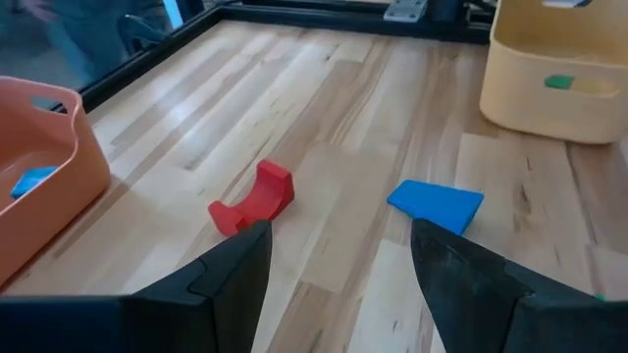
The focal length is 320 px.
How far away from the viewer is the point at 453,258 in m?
0.079

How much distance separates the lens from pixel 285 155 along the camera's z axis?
29.9 centimetres

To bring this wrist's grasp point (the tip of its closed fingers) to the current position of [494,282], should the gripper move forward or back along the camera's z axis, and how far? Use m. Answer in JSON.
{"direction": "back", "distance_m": 0.044}

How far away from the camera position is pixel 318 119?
1.095 feet

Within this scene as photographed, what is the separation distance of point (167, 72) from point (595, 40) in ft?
1.724

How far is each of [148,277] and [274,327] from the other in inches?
3.85

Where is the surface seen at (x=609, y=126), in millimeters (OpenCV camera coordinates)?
(244, -44, 261)

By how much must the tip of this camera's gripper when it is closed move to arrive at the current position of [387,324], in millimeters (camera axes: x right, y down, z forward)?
(32, 67, 79)

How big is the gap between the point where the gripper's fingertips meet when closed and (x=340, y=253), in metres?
0.119

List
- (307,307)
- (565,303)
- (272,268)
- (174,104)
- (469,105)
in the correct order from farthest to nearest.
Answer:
(174,104), (469,105), (272,268), (307,307), (565,303)

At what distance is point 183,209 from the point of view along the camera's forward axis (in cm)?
26.0

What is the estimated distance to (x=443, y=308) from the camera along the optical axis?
0.281ft

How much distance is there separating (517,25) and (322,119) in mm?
271

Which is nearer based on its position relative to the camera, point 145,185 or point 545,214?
point 545,214

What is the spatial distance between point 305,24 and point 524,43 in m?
0.308

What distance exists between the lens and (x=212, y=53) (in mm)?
461

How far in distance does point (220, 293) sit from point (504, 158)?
0.286 metres

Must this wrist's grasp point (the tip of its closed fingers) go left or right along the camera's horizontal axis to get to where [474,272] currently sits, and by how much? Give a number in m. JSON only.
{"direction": "right", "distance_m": 0.026}

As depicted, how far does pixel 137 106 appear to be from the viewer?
14.77 inches

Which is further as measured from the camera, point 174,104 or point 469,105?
point 174,104

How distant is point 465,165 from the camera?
274 mm

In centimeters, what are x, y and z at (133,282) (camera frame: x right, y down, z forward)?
(-12.6, 7.1, 21.8)

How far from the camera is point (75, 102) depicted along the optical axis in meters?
0.246

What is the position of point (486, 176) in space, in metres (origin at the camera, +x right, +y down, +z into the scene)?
(0.142, -0.003, 0.264)

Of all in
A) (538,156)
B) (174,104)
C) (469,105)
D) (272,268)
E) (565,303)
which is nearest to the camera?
(565,303)

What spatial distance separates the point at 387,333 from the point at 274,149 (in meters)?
0.188
